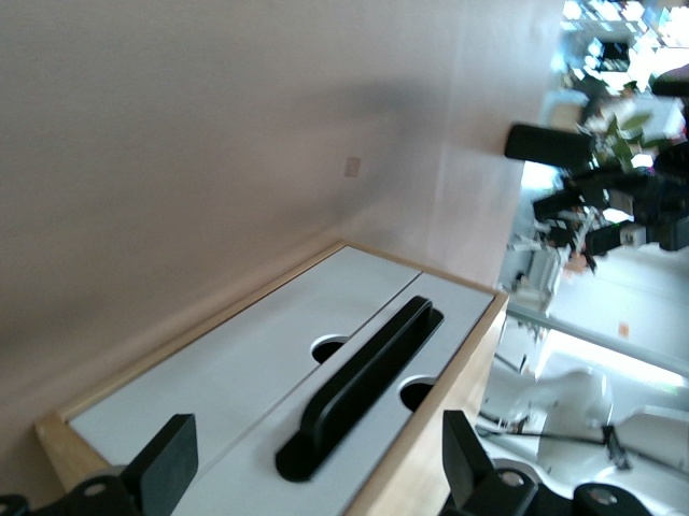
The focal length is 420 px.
Prompt: Pixel (148, 337) further away than pixel (100, 215)?
Response: Yes

Prompt: Could you work out the distance between pixel (341, 99) and pixel (100, 215), in cm? Just the number.
Response: 26.7

Prompt: Find the depth of pixel (126, 268). Measure in cm. Just the number.
Response: 28.7

Prompt: What distance is pixel (494, 223) from the camera at, in cm? Just the number.
Response: 123.6

Prompt: If I'm looking through this camera, how far away is pixel (341, 99), in cm? Just the number.
Response: 43.2

Prompt: Need depth of pixel (564, 386) from the camera. Measure in cm. Just the number.
Response: 86.4

